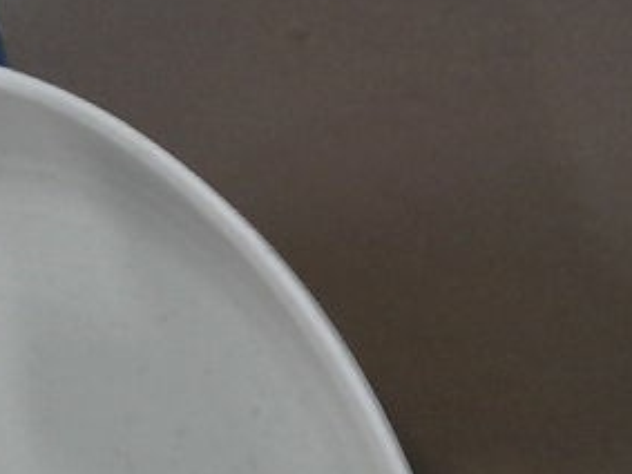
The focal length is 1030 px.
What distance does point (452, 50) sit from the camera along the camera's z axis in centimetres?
20.2

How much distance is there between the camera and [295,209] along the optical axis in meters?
0.22

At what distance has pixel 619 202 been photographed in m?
0.19

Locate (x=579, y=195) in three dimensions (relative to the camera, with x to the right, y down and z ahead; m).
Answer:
(0.051, -0.008, 0.196)

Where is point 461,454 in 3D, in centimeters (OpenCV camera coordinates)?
(3.0, 4.4, 21.1)

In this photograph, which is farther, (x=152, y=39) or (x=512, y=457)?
(x=152, y=39)

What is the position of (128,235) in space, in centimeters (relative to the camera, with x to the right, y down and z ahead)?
(-3.6, 0.0, 20.0)

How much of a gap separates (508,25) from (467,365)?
68 millimetres

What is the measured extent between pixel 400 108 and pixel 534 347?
0.06 m

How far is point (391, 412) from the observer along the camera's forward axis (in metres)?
0.21

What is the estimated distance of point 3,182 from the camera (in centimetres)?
20.6

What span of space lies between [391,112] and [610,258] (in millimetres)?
52

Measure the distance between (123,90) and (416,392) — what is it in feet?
0.31

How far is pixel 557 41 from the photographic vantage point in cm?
19.4

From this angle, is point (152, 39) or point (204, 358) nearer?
point (204, 358)

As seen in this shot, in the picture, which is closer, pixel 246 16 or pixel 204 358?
pixel 204 358

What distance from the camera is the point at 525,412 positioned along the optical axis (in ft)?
0.67

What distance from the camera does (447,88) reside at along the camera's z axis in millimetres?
204

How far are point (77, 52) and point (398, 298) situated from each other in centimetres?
9.4

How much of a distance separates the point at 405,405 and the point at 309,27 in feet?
0.27

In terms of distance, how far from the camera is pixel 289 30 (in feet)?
0.71
